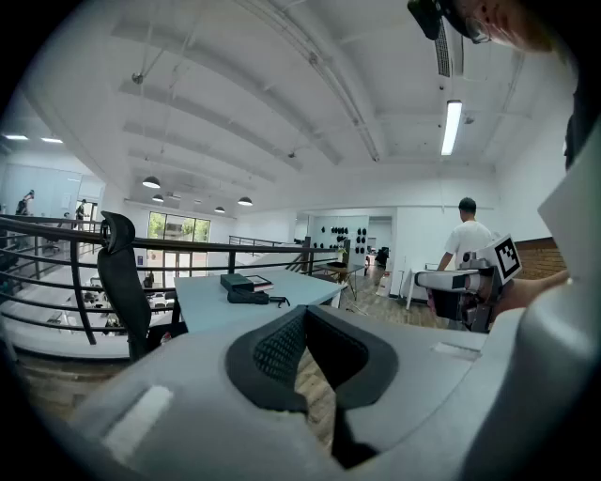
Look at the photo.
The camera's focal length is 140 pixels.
Question: Work out how far pixel (290, 108) is from the camera's viewpoint.
Answer: 2.29 metres

Question: Is it the case that pixel (182, 214) is closer to the camera than pixel (233, 210)?
Answer: Yep

Question: Report the depth value at pixel (254, 170).
Answer: 4.86 metres

Question: farther from camera: pixel (347, 137) or pixel (324, 227)?
Answer: Pixel (324, 227)

